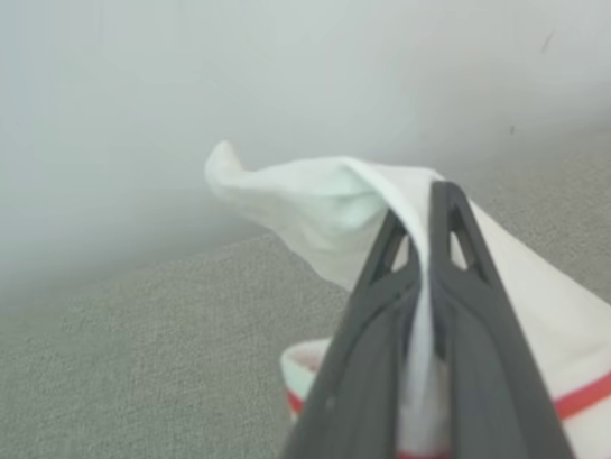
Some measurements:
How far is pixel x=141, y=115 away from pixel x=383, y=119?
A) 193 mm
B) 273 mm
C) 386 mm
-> A
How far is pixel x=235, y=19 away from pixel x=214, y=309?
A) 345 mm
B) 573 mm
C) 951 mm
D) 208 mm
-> D
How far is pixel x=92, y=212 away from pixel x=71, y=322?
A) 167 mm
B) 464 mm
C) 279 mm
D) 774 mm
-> A
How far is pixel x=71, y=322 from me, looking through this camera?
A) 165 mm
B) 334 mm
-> B
